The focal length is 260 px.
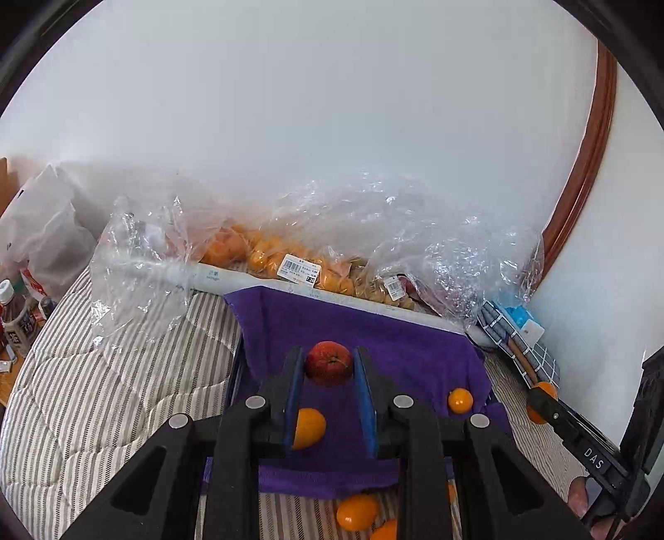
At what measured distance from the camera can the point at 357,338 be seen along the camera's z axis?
0.321 meters

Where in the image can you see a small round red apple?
(329, 364)

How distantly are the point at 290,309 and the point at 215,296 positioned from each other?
0.103 metres

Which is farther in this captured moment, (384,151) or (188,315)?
(384,151)

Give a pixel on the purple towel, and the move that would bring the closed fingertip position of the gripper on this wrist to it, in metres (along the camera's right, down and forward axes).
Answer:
(399, 353), offset (0.094, 0.053, 0.195)

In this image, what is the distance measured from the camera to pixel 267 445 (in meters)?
0.064

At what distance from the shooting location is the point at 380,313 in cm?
34.0

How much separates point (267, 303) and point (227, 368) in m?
0.088

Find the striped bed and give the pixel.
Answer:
[104,395]

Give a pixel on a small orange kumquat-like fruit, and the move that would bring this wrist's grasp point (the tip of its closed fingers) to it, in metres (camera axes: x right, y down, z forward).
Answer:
(460, 401), offset (0.162, 0.105, 0.132)

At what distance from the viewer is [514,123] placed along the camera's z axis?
34.2 centimetres

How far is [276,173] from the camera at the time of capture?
37.1 cm

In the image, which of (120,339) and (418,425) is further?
(120,339)

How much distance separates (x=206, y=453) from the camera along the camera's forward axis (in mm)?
63

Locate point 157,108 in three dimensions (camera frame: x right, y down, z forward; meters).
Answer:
(-0.277, -0.290, 0.265)

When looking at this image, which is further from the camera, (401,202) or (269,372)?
(401,202)

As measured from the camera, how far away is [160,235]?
0.239 m

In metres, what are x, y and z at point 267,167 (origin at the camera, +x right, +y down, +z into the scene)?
(-0.097, -0.190, 0.365)

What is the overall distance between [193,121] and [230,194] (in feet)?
0.472

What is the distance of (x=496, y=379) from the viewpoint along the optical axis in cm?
36.6

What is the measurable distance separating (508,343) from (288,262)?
41.6cm
